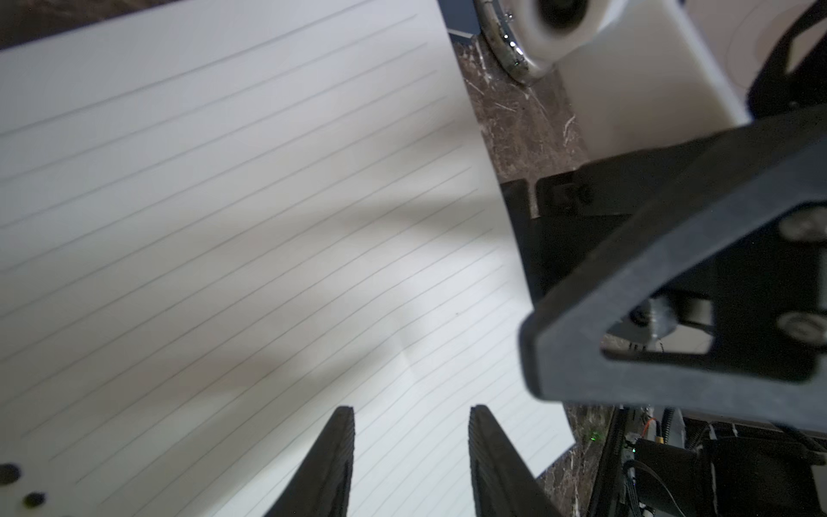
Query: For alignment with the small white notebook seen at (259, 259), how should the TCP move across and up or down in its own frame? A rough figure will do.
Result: 6 cm to the left, 4 cm up
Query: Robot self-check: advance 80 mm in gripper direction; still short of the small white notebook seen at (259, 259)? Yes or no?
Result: no
